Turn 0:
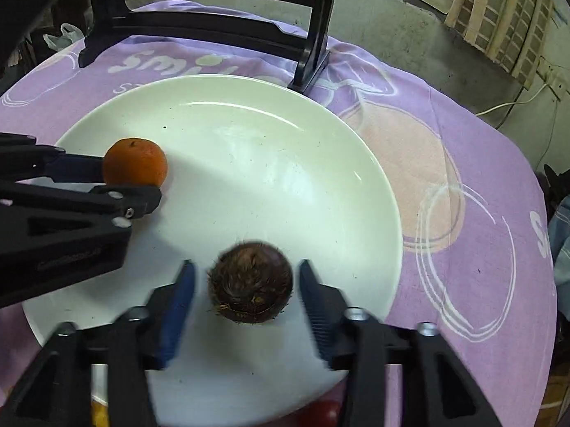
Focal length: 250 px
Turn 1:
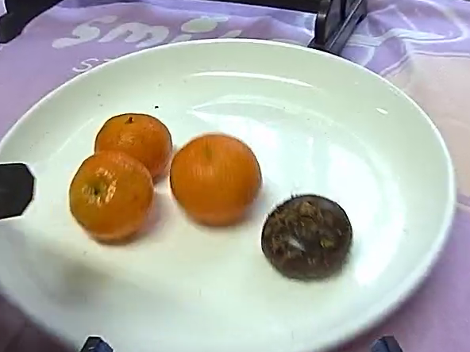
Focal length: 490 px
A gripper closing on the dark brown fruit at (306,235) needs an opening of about 1.7 inches.
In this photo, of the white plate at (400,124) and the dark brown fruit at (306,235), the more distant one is the white plate.
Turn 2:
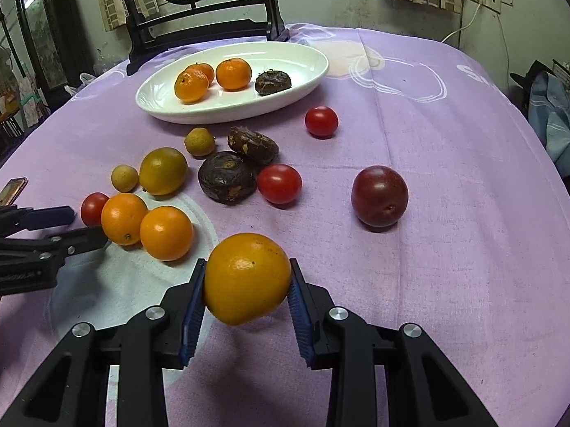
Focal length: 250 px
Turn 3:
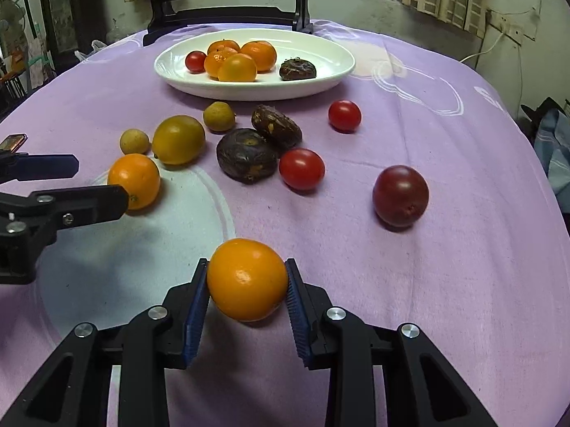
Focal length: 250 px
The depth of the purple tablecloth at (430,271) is 4.8 inches.
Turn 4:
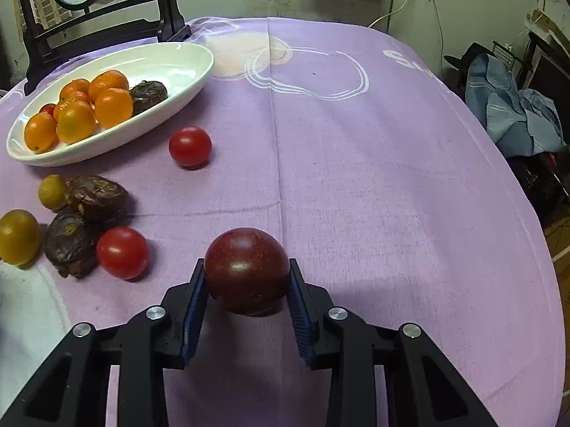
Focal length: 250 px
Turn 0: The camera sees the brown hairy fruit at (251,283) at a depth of 4.2 inches.
